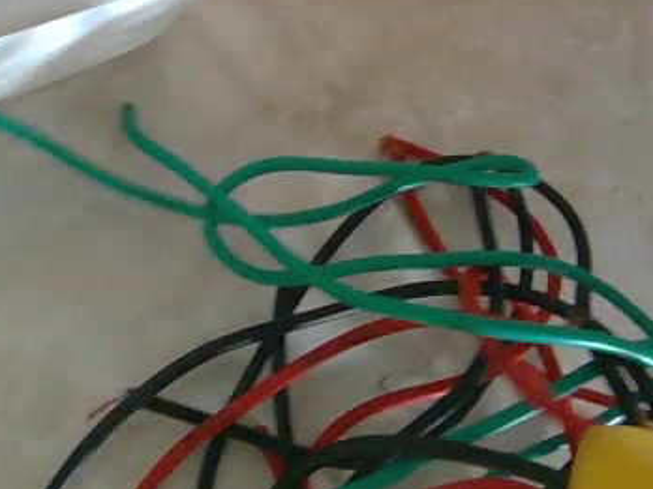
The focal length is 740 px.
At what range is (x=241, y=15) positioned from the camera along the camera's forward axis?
17.9 cm

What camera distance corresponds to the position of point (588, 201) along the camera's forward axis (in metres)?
0.215

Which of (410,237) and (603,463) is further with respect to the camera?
(410,237)

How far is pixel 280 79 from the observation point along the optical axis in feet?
0.592

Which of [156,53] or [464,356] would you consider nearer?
[156,53]

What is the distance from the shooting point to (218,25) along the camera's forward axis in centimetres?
17.6

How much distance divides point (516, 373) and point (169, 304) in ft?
0.268

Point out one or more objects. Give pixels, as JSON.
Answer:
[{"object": "green strand", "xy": [364, 263]}]

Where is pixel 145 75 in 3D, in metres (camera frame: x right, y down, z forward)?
(-0.042, -0.039, 0.165)

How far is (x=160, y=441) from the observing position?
151mm

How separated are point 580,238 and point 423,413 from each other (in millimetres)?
68

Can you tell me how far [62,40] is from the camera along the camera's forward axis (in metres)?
0.122

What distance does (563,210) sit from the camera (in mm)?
208

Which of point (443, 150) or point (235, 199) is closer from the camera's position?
point (235, 199)

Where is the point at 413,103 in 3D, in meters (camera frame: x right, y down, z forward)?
(0.022, -0.037, 0.196)

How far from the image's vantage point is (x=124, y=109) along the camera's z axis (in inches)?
6.33

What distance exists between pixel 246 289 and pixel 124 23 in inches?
2.53

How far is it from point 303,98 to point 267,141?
0.016m
